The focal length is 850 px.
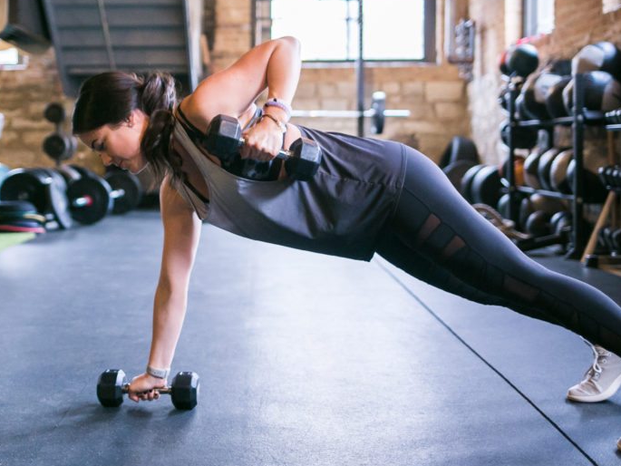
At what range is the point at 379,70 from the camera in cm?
956

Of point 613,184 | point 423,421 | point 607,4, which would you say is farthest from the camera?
point 607,4

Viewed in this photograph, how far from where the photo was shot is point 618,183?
4.42 metres

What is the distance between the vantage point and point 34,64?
9615mm

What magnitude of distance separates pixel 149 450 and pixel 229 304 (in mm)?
1830

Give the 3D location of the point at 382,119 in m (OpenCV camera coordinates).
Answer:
(0.64, -1.02, 7.59)

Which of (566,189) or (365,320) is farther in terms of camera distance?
(566,189)

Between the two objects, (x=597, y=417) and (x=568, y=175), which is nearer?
(x=597, y=417)

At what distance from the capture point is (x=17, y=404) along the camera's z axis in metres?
2.15

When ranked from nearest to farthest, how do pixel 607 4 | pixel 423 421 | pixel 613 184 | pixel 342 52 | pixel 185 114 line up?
1. pixel 185 114
2. pixel 423 421
3. pixel 613 184
4. pixel 607 4
5. pixel 342 52

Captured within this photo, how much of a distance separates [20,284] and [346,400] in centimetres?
246

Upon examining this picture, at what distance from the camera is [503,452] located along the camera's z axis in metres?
1.76

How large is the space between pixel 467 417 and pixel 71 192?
5880 millimetres

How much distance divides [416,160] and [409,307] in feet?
6.47

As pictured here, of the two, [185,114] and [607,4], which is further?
[607,4]

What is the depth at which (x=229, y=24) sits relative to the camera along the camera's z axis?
31.1 ft

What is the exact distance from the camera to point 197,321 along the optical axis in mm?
3248

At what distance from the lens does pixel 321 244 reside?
5.34 feet

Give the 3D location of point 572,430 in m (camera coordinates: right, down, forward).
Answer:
(0.59, 0.44, 1.91)

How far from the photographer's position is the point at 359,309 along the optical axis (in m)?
3.51

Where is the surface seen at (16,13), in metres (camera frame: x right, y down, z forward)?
(-2.59, -1.94, 7.50)

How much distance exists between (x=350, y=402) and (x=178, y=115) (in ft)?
3.13

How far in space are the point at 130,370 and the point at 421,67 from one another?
25.0 feet
